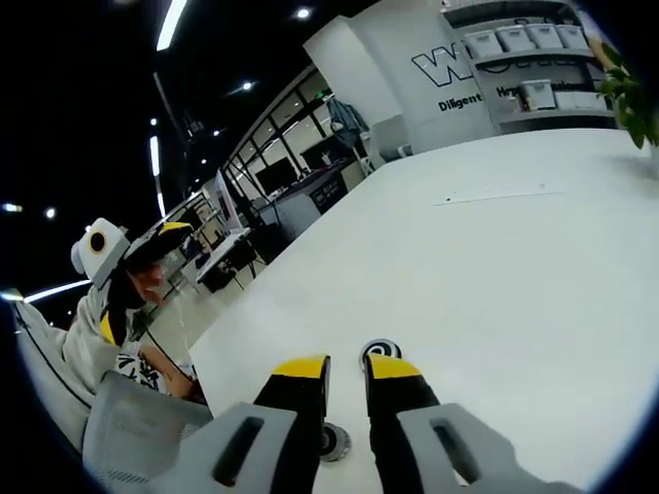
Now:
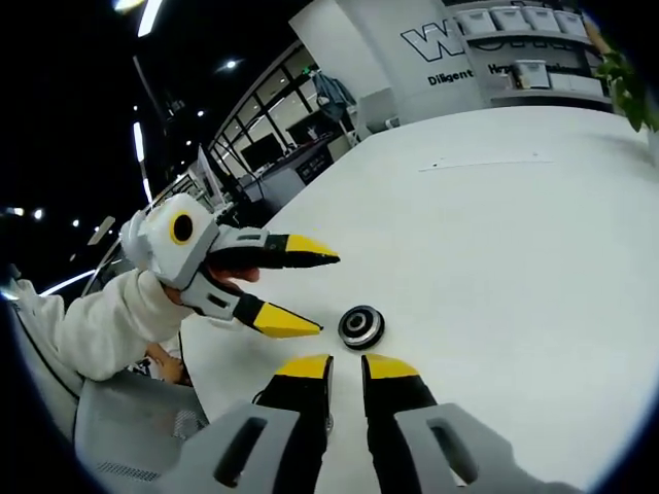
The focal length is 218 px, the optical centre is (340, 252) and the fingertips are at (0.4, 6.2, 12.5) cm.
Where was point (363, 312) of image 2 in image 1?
[382, 345]
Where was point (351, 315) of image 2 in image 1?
[370, 347]
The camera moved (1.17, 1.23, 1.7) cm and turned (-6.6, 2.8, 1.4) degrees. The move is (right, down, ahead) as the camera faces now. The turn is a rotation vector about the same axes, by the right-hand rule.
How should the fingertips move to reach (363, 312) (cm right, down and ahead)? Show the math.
In image 1: (382, 345)
Lens distortion: small
Corrected for the turn = (382, 345) rotated by (6.6, -2.8, -1.4) degrees = (371, 315)
Parallax in x = 371 - 363 = 8 px, too small to triangulate
Depth ≈ 19.8 cm
Right of the camera ≈ 2.2 cm
Down from the camera ≈ 5.6 cm
From the fingertips = (right, down, depth) - fingertips = (2.2, 5.6, 19.8) - (0.4, 6.2, 12.5) = (1.8, -0.6, 7.3) cm
Between the fingers? no
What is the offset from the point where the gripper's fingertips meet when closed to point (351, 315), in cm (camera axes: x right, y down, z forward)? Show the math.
In image 1: (370, 347)
Lens distortion: small
Corrected for the turn = (370, 347) rotated by (6.6, -2.8, -1.4) degrees = (360, 317)
Parallax in x = 360 - 351 = 9 px, too small to triangulate
Depth ≈ 20.2 cm
Right of the camera ≈ 1.0 cm
Down from the camera ≈ 6.0 cm
From the fingertips = (right, down, depth) - fingertips = (1.0, 6.0, 20.2) - (0.4, 6.2, 12.5) = (0.6, -0.2, 7.7) cm
Between the fingers? no
